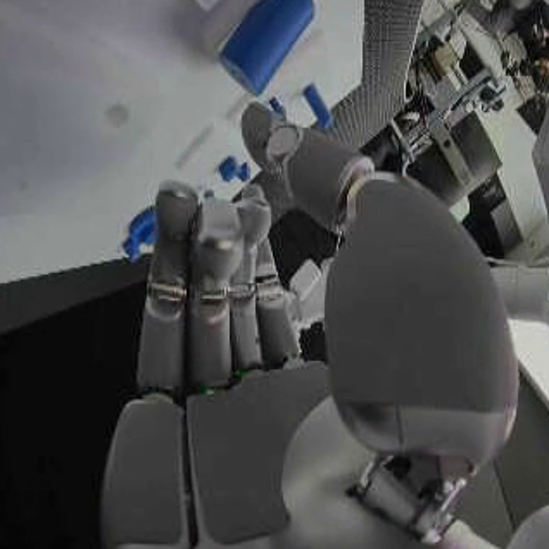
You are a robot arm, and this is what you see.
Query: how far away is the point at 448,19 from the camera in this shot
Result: 670 millimeters.
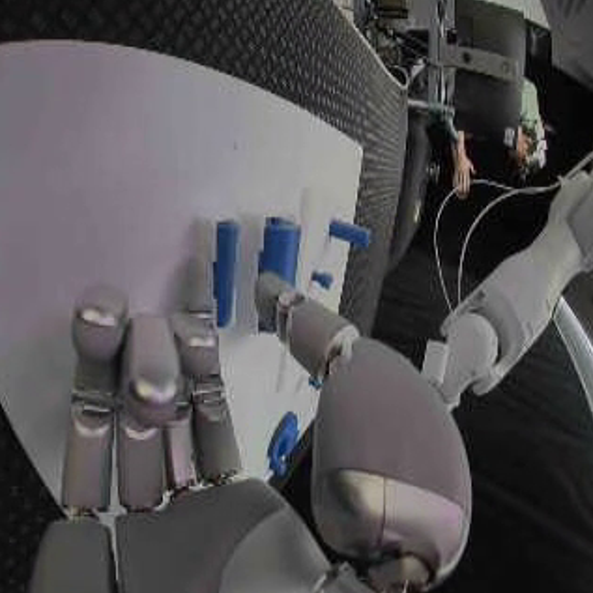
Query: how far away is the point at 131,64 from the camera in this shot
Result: 76 millimeters.
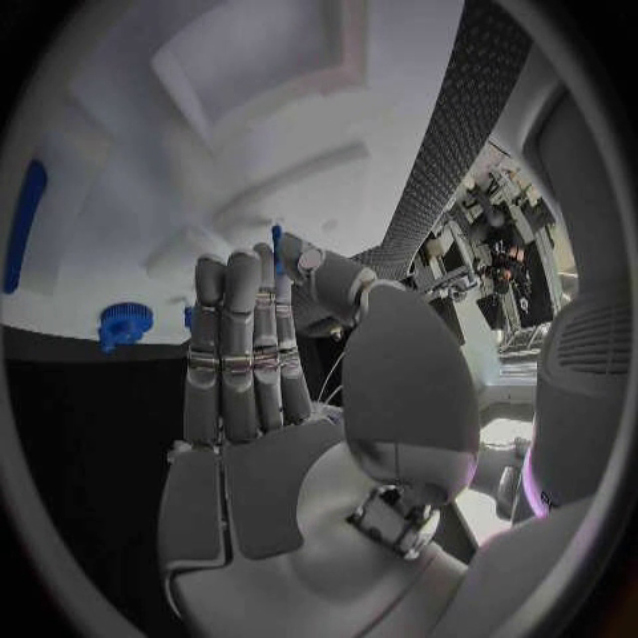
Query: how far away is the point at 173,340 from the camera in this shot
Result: 255 millimeters.
